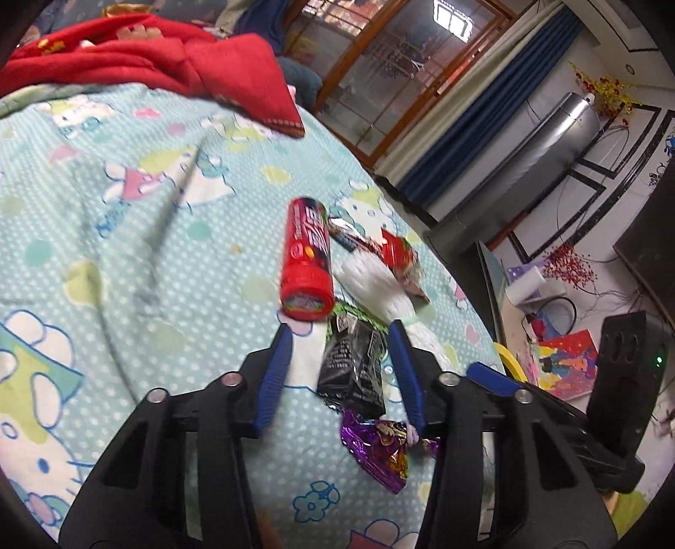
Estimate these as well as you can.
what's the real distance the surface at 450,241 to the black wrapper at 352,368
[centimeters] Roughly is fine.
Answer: 186 cm
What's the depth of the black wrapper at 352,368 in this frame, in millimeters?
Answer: 134 mm
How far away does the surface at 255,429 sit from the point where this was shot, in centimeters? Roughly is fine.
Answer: 6 cm
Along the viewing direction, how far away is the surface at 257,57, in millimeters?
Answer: 260 mm
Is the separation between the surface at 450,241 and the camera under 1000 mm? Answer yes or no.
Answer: no
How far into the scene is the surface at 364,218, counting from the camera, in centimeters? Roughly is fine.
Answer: 29 cm
